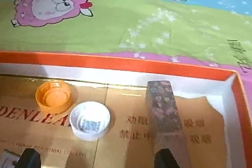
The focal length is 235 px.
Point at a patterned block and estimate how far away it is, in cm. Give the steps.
Pixel: (166, 115)
Edge pixels: (151, 131), (182, 124)
Size in pixels = √((182 - 151)² + (131 - 124)²) = 32 px
Physical size ≈ 2.2 cm
Distance = focal length · physical size / size in pixels = 235 · 2.2 / 32 = 16.2 cm
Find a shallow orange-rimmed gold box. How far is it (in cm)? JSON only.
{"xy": [88, 61], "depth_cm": 19.5}
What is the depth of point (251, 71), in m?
0.221
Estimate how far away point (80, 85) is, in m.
0.211
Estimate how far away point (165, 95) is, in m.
0.177
